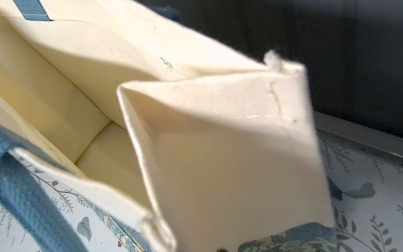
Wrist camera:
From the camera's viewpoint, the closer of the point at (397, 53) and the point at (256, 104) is the point at (256, 104).
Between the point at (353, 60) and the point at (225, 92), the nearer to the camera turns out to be the point at (225, 92).
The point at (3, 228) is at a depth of forty-two centimetres.
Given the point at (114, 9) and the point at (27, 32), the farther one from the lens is the point at (27, 32).
